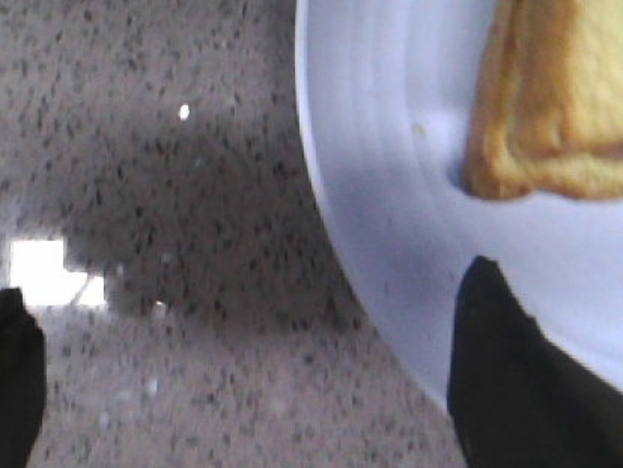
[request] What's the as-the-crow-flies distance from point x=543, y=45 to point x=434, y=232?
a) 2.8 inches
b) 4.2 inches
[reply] a
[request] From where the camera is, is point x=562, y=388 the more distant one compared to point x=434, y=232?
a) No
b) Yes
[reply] a
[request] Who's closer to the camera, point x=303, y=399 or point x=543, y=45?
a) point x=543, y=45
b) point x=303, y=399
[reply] a
